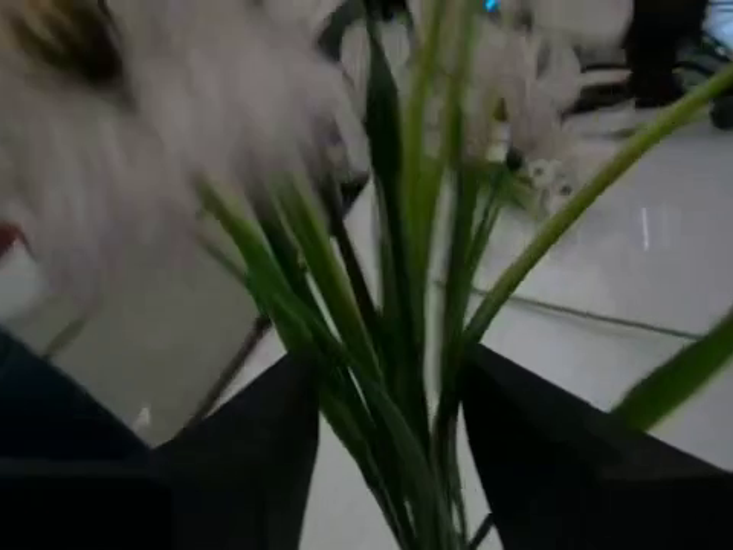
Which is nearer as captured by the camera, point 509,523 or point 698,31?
point 509,523

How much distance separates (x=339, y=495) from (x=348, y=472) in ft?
0.06

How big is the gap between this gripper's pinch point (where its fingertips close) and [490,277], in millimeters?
383

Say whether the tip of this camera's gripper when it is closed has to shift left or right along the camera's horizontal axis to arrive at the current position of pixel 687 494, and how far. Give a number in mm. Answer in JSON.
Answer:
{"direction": "right", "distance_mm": 24}

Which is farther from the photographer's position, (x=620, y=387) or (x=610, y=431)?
(x=620, y=387)

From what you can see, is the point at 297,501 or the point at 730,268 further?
the point at 730,268

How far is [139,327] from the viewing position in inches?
80.47

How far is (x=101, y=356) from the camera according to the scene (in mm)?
1950

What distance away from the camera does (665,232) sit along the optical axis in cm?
46.7

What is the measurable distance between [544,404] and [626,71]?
2.707ft

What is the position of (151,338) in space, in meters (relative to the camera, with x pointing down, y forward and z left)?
(0.255, 1.960, 0.864)

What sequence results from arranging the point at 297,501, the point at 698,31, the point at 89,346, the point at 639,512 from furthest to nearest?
the point at 89,346 > the point at 698,31 > the point at 297,501 > the point at 639,512

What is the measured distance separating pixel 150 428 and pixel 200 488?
173.0cm

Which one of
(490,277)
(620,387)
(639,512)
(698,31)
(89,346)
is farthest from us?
(89,346)

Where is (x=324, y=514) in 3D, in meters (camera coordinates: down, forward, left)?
(0.157, 0.324, 0.028)

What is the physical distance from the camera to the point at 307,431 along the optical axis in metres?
0.09

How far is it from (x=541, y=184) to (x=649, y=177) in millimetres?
127

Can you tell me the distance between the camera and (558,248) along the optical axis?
48.6cm

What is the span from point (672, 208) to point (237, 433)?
1.767ft

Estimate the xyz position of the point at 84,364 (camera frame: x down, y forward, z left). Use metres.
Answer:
(0.358, 1.932, 1.128)

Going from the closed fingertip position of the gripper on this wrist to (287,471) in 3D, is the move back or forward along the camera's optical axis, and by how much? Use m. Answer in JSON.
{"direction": "back", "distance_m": 0.037}

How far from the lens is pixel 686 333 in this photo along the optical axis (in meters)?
0.37

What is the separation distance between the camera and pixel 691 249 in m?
0.44

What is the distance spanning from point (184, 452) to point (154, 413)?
175.1cm

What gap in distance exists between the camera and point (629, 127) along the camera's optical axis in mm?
641

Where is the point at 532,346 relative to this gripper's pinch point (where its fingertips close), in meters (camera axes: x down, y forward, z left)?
(0.037, 0.289, -0.125)

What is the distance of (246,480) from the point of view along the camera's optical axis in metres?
0.05
